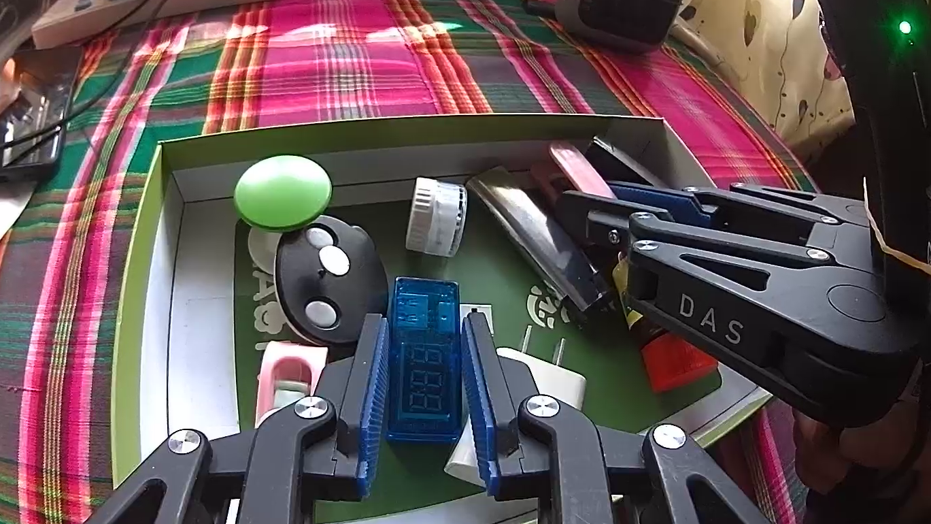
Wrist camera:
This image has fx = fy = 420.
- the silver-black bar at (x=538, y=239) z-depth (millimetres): 163
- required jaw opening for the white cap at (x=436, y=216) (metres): 0.020
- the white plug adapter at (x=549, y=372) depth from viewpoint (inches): 4.6
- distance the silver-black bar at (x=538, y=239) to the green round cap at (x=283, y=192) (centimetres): 9.8
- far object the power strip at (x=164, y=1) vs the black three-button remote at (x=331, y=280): power strip
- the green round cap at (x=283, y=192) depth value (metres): 0.134
